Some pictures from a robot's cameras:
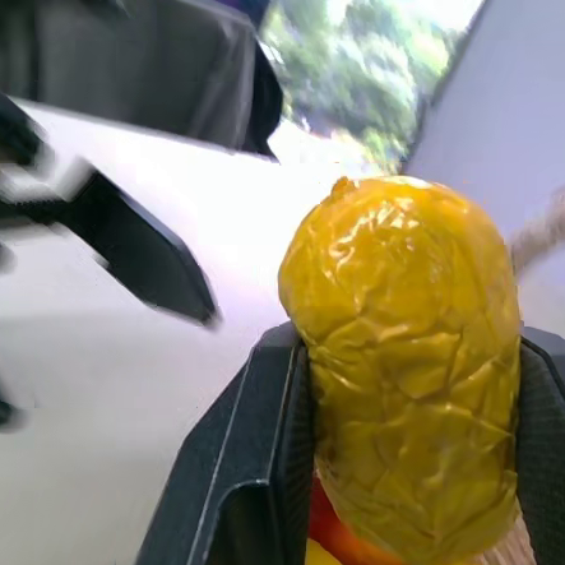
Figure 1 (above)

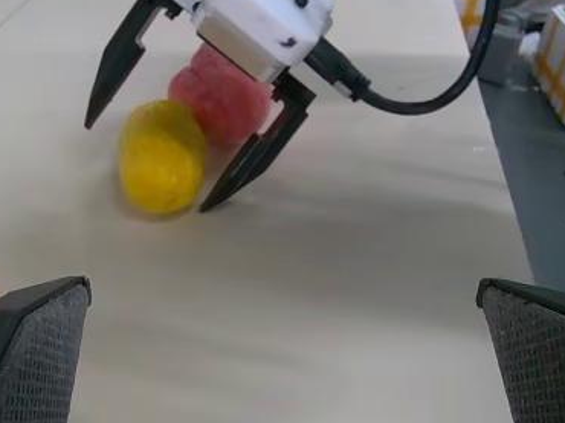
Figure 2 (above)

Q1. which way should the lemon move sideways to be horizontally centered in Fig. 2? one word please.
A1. Right

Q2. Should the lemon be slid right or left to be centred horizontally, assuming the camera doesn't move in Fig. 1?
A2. Left

